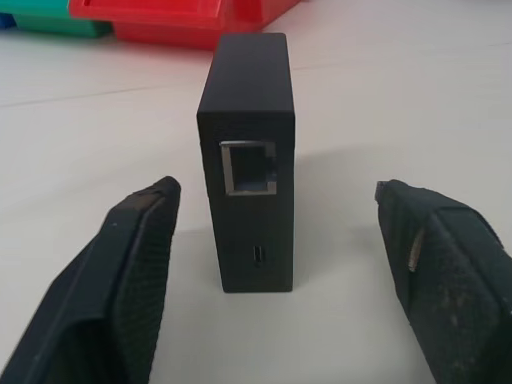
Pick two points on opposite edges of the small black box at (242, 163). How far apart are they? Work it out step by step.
Actual size ≈ 2.0 cm
Opposite edges: (203, 163), (293, 163)
Size in pixels = 293 - 203 = 90 px
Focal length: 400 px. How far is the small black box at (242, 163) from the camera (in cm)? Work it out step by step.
Depth = focal length × actual size / size in pixels = 400 × 2.0 / 90 = 8.9 cm
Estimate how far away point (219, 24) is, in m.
0.23
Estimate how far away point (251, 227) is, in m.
0.10
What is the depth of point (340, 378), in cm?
8.8
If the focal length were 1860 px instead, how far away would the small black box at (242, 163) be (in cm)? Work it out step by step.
Depth = focal length × actual size / size in pixels = 1860 × 2.0 / 90 = 41.3 cm
